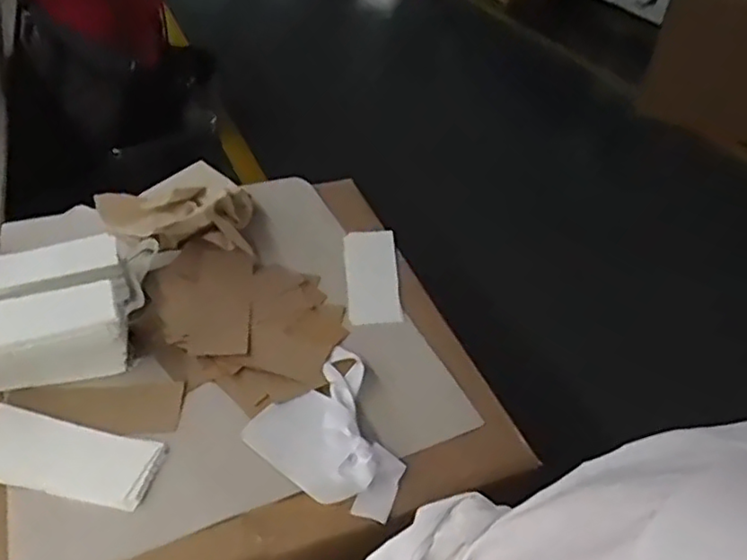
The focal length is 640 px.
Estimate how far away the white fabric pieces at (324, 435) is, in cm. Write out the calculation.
Edges: (282, 402), (385, 523)
Actual span ≈ 13.2 cm
Span in the image = √((385 − 282)² + (523 − 402)²) = 159 px
Distance from the camera = focal length × actual span ÷ span in the image = 640 × 13.2 ÷ 159 = 53.1 cm
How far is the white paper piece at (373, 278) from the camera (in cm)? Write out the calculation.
Edges: (369, 231), (376, 324)
Actual span ≈ 10.4 cm
Span in the image = √((376 − 369)² + (324 − 231)²) = 93 px
Distance from the camera = focal length × actual span ÷ span in the image = 640 × 10.4 ÷ 93 = 71.6 cm
